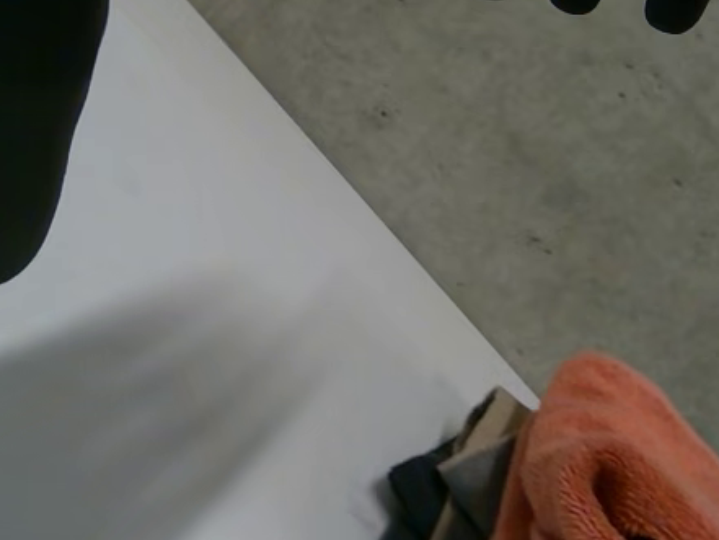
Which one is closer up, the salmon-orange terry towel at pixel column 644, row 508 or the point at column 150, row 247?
the salmon-orange terry towel at pixel column 644, row 508

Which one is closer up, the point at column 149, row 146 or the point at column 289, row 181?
the point at column 149, row 146

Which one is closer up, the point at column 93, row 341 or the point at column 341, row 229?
the point at column 93, row 341

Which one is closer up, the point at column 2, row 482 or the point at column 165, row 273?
the point at column 2, row 482

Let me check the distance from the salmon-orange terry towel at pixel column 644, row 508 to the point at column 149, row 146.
0.336 meters

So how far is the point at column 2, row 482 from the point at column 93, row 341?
0.073 meters

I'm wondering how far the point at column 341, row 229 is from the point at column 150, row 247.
0.252 meters

